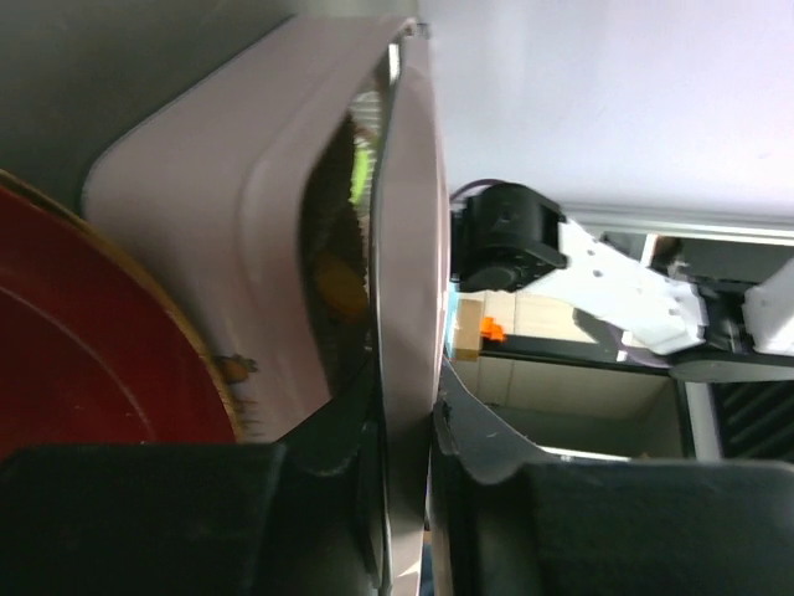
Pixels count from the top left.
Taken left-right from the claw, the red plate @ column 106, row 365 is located 8 cm to the left.
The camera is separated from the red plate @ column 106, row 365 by 13 cm.
